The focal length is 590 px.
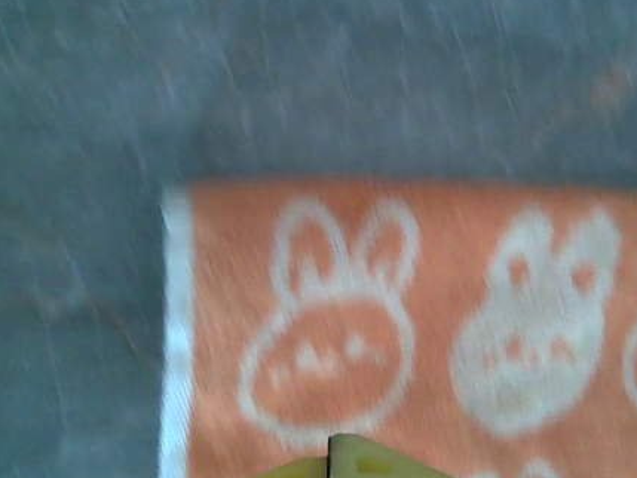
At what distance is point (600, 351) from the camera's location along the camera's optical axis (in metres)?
0.172

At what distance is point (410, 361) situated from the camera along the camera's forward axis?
157 millimetres

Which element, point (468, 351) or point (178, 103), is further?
point (468, 351)

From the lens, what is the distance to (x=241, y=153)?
0.145m

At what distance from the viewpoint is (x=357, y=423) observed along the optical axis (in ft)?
0.507

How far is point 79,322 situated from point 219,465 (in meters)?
0.051

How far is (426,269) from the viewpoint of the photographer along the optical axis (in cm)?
15.5

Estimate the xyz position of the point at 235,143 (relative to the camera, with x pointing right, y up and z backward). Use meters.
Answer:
(-0.020, 0.023, -0.144)

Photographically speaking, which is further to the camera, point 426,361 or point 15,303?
point 426,361

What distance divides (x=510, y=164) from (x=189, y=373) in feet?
0.340

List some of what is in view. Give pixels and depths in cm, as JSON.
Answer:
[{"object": "towel", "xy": [521, 327], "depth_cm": 16.4}]

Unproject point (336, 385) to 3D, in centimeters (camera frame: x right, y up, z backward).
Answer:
(0.5, -3.9, -15.3)

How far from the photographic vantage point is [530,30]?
0.160 meters

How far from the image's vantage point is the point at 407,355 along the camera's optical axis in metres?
0.156

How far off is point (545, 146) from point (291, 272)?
0.265ft

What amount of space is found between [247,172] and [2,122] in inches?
2.21

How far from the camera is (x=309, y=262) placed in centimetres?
14.9
